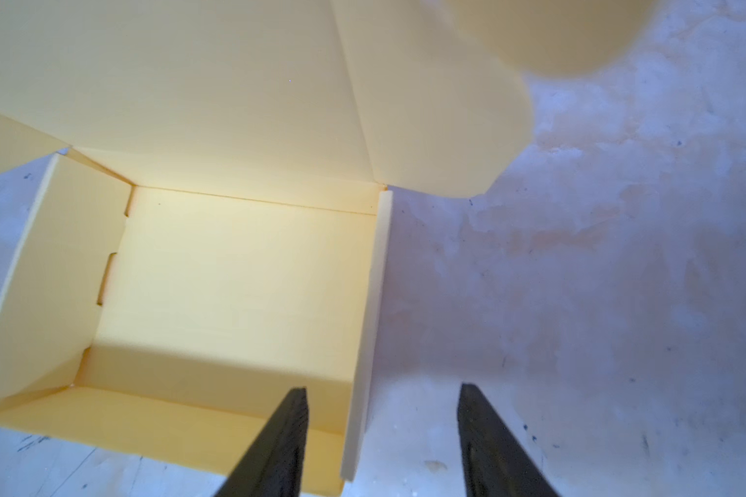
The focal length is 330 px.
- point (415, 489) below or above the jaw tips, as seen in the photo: below
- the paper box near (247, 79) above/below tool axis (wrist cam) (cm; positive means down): -8.3
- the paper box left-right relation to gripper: left
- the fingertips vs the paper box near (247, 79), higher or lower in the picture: lower
